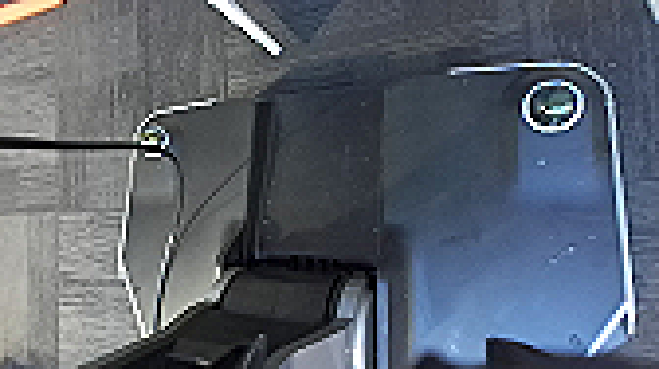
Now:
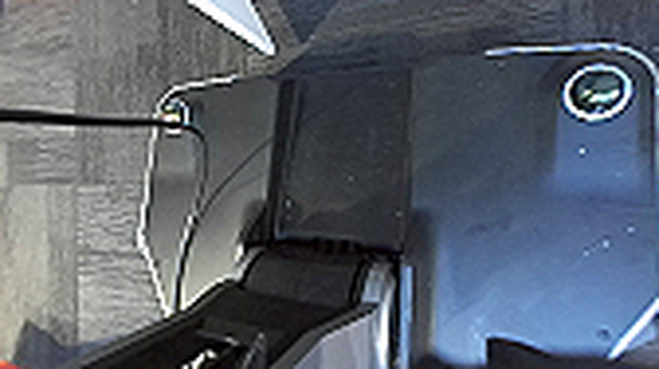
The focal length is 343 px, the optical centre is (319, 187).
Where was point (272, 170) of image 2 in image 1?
[250, 190]
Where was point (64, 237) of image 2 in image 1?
[45, 266]
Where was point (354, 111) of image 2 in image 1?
[329, 131]
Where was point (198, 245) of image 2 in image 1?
[177, 266]
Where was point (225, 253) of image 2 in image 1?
[202, 275]
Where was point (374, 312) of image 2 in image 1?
[349, 326]
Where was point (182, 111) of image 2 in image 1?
[161, 135]
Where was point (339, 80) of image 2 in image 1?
[314, 101]
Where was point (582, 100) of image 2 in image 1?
[539, 113]
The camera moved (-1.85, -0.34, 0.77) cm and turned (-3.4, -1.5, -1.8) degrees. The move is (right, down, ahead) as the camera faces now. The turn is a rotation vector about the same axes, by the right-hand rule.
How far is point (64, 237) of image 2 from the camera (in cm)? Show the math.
In image 1: (45, 266)
Lens distortion: small
Corrected for the turn = (45, 266) rotated by (3.4, 1.5, 1.8) degrees = (60, 235)
Disparity in x = 60 − 64 = -4 px, too small to triangulate
Estimated depth ≈ 105.4 cm
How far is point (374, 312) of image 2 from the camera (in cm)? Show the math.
In image 1: (349, 326)
Lens distortion: small
Corrected for the turn = (349, 326) rotated by (3.4, 1.5, 1.8) degrees = (353, 304)
Disparity in x = 353 − 374 = -21 px
Pixels from centre = 353 − 319 = 34 px
Depth = (focal length × move right − pixels from centre × move ahead) / disparity = (343 × (-1.85) − 34 × 0.77) / (-21) = (-634.55 − 26.18) / (-21) = -660.73 / (-21) = 31.5 cm
